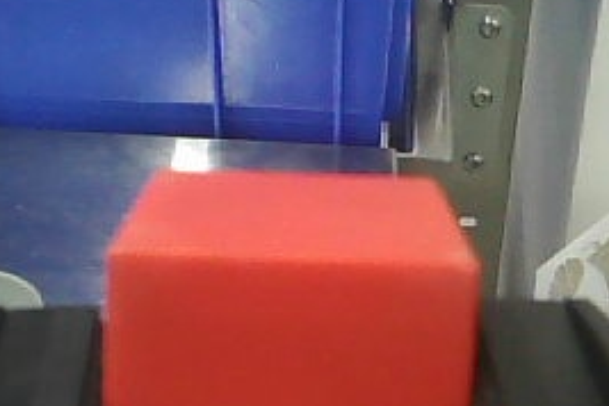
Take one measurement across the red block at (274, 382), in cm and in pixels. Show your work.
Real size ≈ 3.2 cm
Edge pixels: (103, 373), (472, 394)
Apparent size = √((472 − 103)² + (394 − 373)²) = 370 px
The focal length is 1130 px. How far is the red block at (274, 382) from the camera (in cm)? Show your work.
Depth = focal length × real size / apparent size = 1130 × 3.2 / 370 = 9.8 cm
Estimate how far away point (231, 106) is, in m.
0.584
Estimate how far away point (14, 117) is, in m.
0.602
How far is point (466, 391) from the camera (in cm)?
10.0
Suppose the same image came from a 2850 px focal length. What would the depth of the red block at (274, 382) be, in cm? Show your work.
Depth = focal length × real size / apparent size = 2850 × 3.2 / 370 = 24.6 cm
